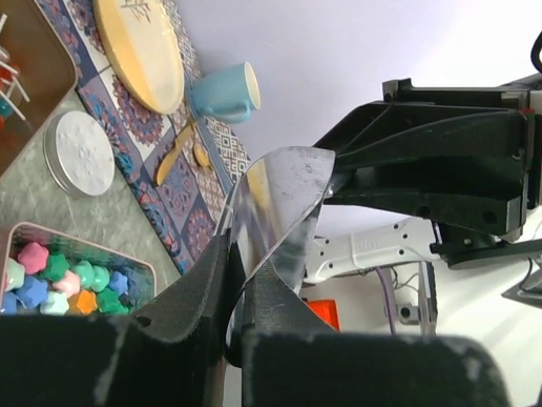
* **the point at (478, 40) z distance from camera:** 72 centimeters
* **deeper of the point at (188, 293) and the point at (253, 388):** the point at (188, 293)
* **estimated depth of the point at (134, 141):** 49 centimeters
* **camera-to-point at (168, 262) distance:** 53 centimeters
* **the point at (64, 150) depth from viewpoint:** 36 centimeters
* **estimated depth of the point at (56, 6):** 39 centimeters
